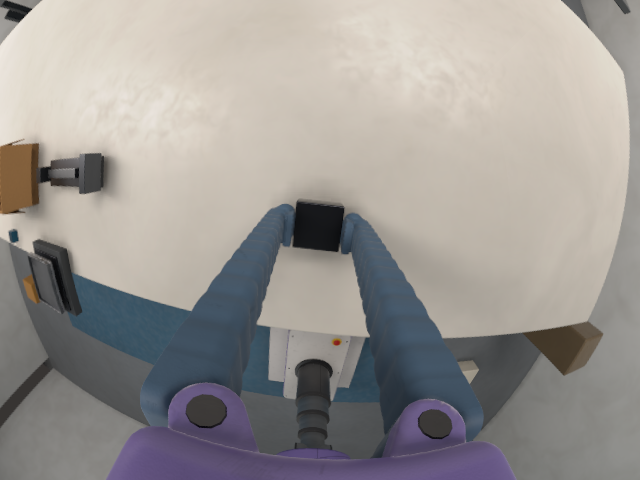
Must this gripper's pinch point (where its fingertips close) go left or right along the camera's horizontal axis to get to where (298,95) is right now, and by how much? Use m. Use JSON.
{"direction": "left", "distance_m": 0.027}

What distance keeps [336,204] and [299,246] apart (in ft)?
0.232

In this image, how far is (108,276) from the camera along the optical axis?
0.377 meters

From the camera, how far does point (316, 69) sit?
28.5cm

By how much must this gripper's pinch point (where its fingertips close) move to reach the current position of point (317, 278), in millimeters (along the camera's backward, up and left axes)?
(-72, -75, 1)

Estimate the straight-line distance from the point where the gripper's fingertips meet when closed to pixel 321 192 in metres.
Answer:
0.062

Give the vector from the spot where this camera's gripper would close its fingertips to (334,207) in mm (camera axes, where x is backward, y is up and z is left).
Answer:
(8, 25, -20)

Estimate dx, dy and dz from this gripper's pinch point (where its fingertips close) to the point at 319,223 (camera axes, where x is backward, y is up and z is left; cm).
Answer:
(0.3, 0.6, -0.2)

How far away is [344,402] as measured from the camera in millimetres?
1561

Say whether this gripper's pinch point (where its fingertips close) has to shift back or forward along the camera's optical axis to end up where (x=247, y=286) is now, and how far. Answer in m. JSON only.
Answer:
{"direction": "back", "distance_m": 0.197}

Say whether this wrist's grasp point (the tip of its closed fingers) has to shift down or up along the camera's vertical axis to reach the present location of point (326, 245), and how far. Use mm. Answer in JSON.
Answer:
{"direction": "down", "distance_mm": 22}

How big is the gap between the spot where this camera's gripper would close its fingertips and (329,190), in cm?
6.6

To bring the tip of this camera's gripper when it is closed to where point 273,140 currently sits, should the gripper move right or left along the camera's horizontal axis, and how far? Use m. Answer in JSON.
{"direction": "left", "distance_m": 0.062}

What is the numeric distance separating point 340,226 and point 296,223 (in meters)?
0.055

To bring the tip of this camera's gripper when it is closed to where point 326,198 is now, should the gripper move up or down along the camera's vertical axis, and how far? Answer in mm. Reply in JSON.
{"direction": "up", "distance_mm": 44}

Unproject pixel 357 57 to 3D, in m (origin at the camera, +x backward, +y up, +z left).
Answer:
(-0.279, 0.262, -0.054)

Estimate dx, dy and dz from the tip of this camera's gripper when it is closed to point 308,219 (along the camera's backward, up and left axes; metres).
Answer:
(0.004, 0.010, 0.012)

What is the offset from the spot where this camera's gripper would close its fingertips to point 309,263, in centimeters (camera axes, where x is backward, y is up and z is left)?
(-6.5, -5.0, 1.3)

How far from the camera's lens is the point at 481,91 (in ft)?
0.939

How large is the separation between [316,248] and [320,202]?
0.191 feet
